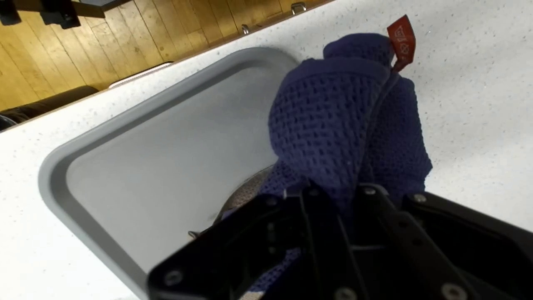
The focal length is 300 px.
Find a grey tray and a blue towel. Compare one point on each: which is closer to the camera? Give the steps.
Grey tray: pixel (139, 181), depth ≈ 34.4 cm
Blue towel: pixel (347, 141), depth ≈ 13.2 cm
Compare the depths: 13.2 < 34.4
Answer: blue towel
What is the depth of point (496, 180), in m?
0.417
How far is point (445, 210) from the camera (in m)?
0.111
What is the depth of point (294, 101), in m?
0.149
